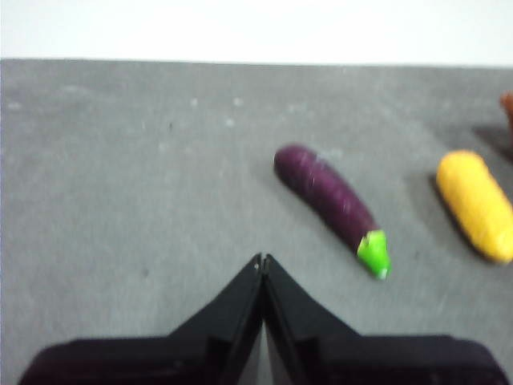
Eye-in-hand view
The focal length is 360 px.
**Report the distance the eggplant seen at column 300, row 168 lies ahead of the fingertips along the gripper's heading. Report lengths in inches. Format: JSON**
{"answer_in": 8.6}

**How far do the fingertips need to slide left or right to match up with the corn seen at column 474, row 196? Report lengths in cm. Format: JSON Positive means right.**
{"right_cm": 18.7}

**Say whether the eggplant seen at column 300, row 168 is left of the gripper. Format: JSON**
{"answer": false}

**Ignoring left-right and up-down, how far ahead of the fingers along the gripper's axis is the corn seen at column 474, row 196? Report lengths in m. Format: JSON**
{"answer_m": 0.185}

